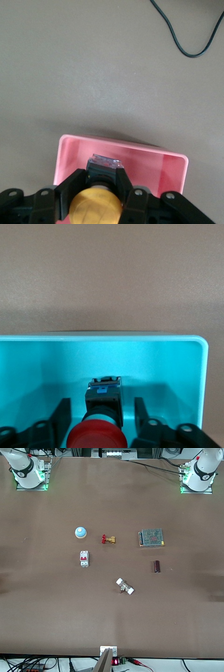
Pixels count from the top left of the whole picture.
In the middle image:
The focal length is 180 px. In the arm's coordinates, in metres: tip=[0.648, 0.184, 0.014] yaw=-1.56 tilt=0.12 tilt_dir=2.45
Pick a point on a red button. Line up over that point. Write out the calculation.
Red button: pixel (101, 429)
Going straight down, the gripper lands at: (105, 394)
Offset right in the picture ≈ 0.007 m, after correcting for the viewing angle (in raw pixels, the point is left of the landing spot)
Offset up in the picture ≈ 0.019 m, after correcting for the viewing angle (in raw pixels, the point is below the landing spot)
Picture right, in the arm's axes = (cos(yaw), sin(yaw)) = (cos(-1.56), sin(-1.56)) = (0.011, -1.000)
Picture up, in the arm's axes = (-sin(yaw), cos(yaw)) = (1.000, 0.011)
Move = offset right · picture right + offset up · picture up = 0.007 · (0.011, -1.000) + 0.019 · (1.000, 0.011) = (0.019, -0.007) m
New position = tip + move = (0.648, 0.184) + (0.019, -0.007) = (0.667, 0.177) m
Length of the move = √(0.019² + (-0.007)²) = 0.02025 m
Already lined up (within 0.02 m)? 0.02025 ≥ 0.02, so no
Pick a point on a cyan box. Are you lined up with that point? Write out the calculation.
Cyan box: pixel (89, 338)
Going straight down, the gripper lands at: (105, 394)
Offset right in the picture ≈ 0.000 m
Offset up in the picture ≈ 0.071 m
Picture right, in the arm's axes = (cos(yaw), sin(yaw)) = (cos(-1.56), sin(-1.56)) = (0.011, -1.000)
Picture up, in the arm's axes = (-sin(yaw), cos(yaw)) = (1.000, 0.011)
Move = offset right · picture right + offset up · picture up = 0.000 · (0.011, -1.000) + 0.071 · (1.000, 0.011) = (0.071, 0.001) m
New position = tip + move = (0.648, 0.184) + (0.071, 0.001) = (0.719, 0.185) m
Length of the move = √(0.071² + 0.001²) = 0.071 m
Lined up (within 0.02 m)? 0.071 ≥ 0.02, so no
